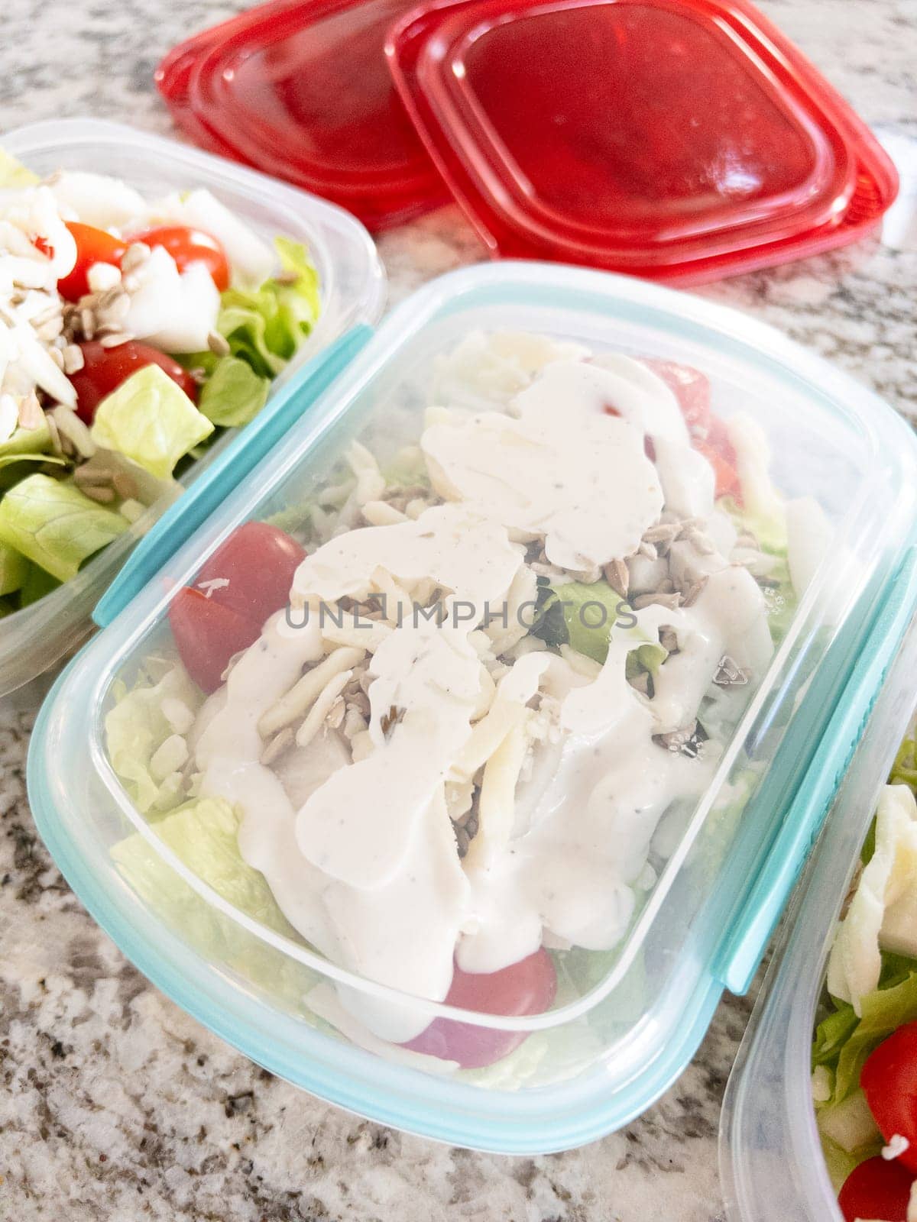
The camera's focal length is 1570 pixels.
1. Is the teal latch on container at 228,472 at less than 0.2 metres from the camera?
No
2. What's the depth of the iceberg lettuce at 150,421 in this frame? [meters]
0.315 metres
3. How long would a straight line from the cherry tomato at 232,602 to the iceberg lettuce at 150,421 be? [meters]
0.050 metres
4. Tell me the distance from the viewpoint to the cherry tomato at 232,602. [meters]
0.288 metres
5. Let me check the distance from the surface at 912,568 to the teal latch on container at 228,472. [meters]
0.132 metres
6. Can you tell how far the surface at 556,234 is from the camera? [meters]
0.376 metres
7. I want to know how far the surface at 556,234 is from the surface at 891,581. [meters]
0.131 metres
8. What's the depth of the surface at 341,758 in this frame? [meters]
0.268 metres
